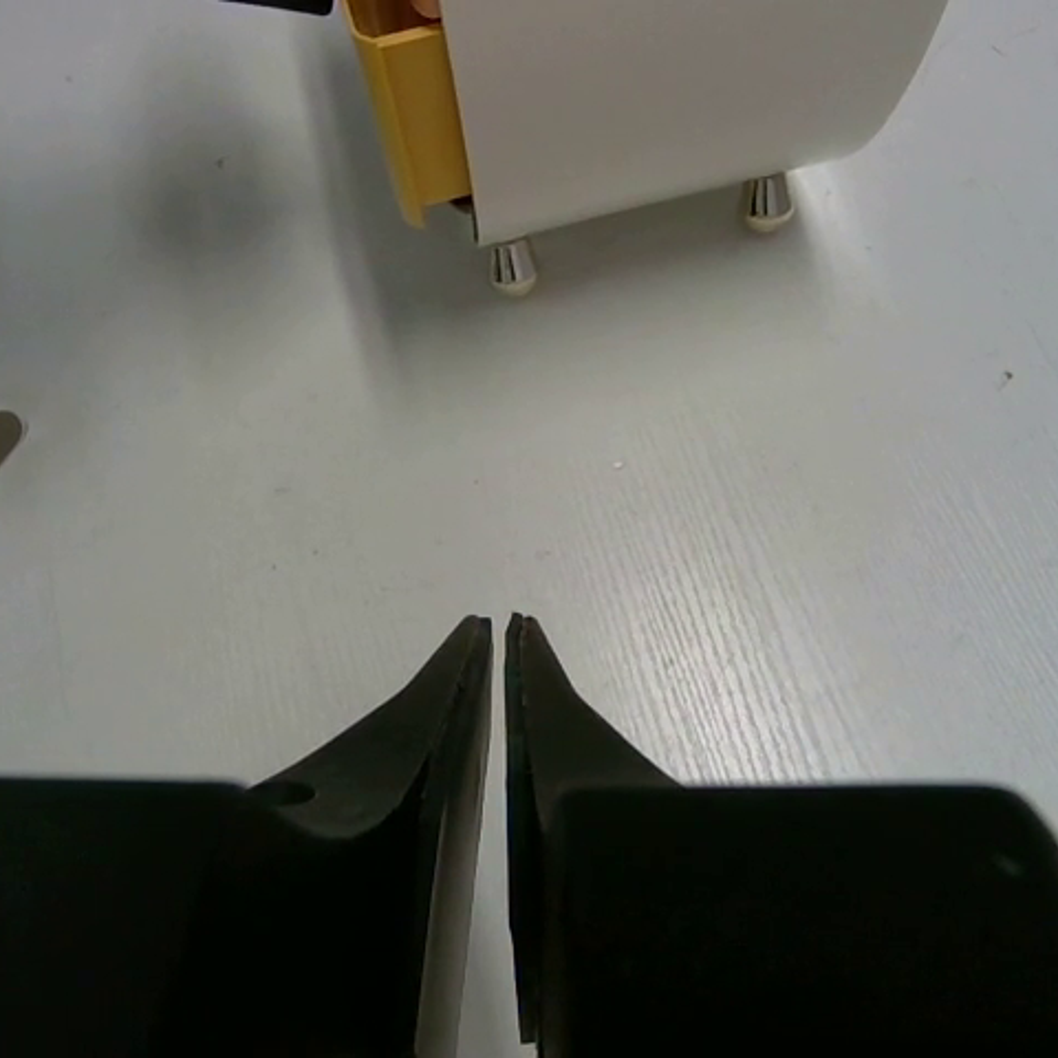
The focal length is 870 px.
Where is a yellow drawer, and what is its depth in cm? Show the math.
Location: (400, 45)
Edges: (376, 115), (455, 93)
Size in pixels = √((455 − 376)² + (115 − 93)²) = 82 px
Real size ≈ 2.6 cm
Distance from the camera = focal length × real size ÷ size in pixels = 870 × 2.6 ÷ 82 = 27.6 cm
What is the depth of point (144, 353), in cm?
42.4
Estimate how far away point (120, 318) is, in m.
0.432
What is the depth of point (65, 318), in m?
0.435
